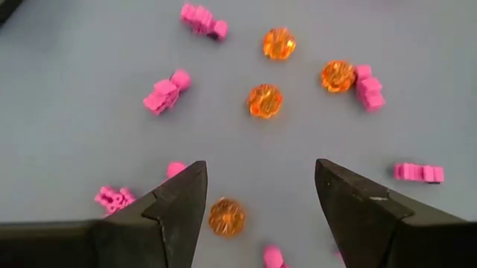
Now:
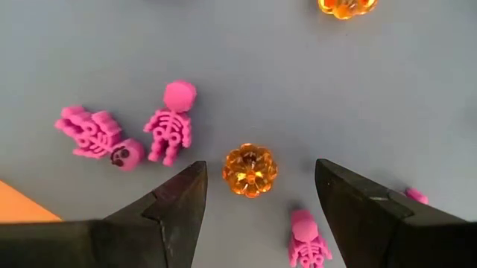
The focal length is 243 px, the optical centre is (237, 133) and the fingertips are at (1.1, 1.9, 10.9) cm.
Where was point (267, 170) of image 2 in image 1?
[238, 214]
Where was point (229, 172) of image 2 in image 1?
[212, 219]
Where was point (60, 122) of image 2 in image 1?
[98, 196]
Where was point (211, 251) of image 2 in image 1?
out of view
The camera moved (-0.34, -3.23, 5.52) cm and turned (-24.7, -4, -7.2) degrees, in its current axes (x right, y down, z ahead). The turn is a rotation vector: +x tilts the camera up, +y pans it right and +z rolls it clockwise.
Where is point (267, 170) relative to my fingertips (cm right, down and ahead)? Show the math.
Match in image 1: (238, 214)
Lens distortion: small
With the camera's turn undone = (238, 214) rotated by (24.7, 4, 7.2) degrees = (252, 107)
Disparity in y = 107 − 170 = -63 px
Pixels from centre = 107 − 133 = -26 px
Depth = (focal length × move down − pixels from centre × move ahead) / disparity = (243 × (-3.23) − (-26) × 5.52) / (-63) = (-784.89 − (-143.52)) / (-63) = -641.37 / (-63) = 10.2 cm
Right of the camera = (x − centre x) × depth / focal length = (267 − 237) × 10.2 / 243 = 1.3 cm
Down from the camera = (y − centre y) × depth / focal length = (170 − 133) × 10.2 / 243 = 1.6 cm
Offset = (right, down, depth) − fingertips = (1.3, 1.6, 10.2) − (1.1, 1.9, 10.9) = (0.2, -0.3, -0.7) cm
Is that point where the fingertips would close? yes
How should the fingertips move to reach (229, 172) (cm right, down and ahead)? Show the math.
Match in image 1: (212, 219)
Lens distortion: small
With the camera's turn undone = (212, 219) rotated by (24.7, 4, 7.2) degrees = (227, 108)
Disparity in y = 108 − 172 = -64 px
Pixels from centre = 108 − 133 = -25 px
Depth = (focal length × move down − pixels from centre × move ahead) / disparity = (243 × (-3.23) − (-25) × 5.52) / (-64) = (-784.89 − (-138)) / (-64) = -646.89 / (-64) = 10.1 cm
Right of the camera = (x − centre x) × depth / focal length = (229 − 237) × 10.1 / 243 = -0.3 cm
Down from the camera = (y − centre y) × depth / focal length = (172 − 133) × 10.1 / 243 = 1.6 cm
Offset = (right, down, depth) − fingertips = (-0.3, 1.6, 10.1) − (1.1, 1.9, 10.9) = (-1.4, -0.3, -0.8) cm
Is that point where the fingertips would close? yes
